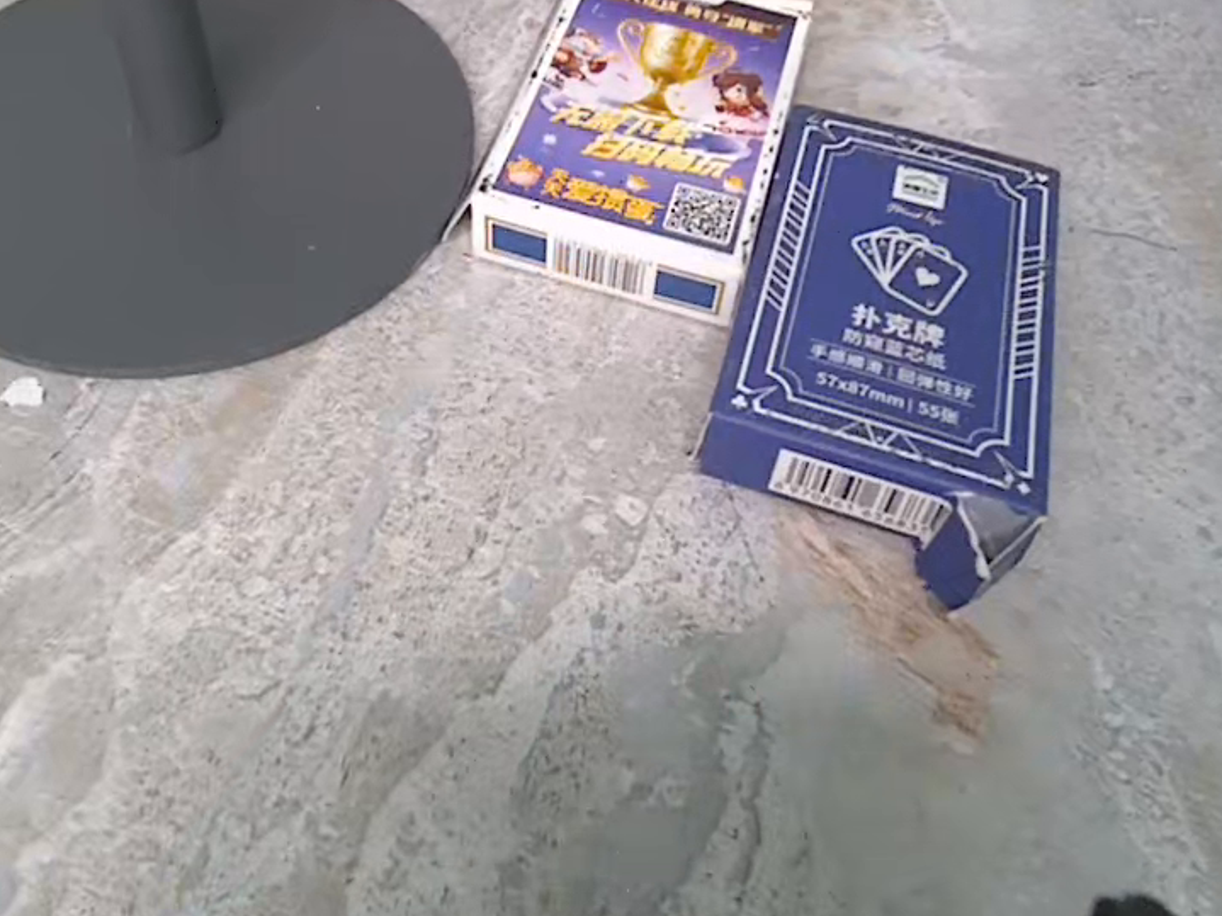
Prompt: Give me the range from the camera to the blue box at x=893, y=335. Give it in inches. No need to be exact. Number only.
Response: 9

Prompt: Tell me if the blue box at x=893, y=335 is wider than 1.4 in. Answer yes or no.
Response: yes

